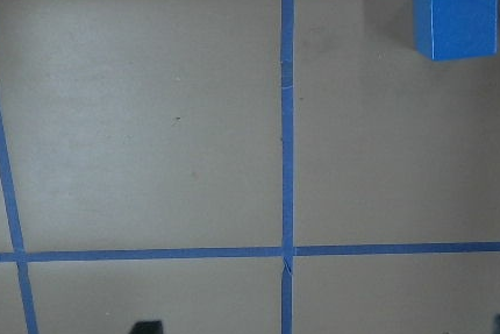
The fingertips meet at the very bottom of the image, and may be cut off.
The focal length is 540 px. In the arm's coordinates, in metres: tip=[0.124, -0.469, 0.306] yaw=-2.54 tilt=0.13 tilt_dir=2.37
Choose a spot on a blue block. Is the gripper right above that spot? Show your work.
Blue block: pixel (454, 18)
Where the gripper would land: (289, 117)
Offset right in the picture ~ 0.119 m
Offset up in the picture ~ 0.082 m
Picture right, in the arm's axes = (cos(yaw), sin(yaw)) = (cos(-2.54), sin(-2.54)) = (-0.824, -0.566)
Picture up, in the arm's axes = (-sin(yaw), cos(yaw)) = (0.566, -0.824)
Move = offset right * picture right + offset up * picture up = 0.119 * (-0.824, -0.566) + 0.082 * (0.566, -0.824) = (-0.052, -0.135) m
New position = tip + move = (0.124, -0.469) + (-0.052, -0.135) = (0.072, -0.604) m
Length of the move = sqrt((-0.052)**2 + (-0.135)**2) = 0.145 m
Lined up (within 0.02 m)? 0.145 >= 0.02, so no
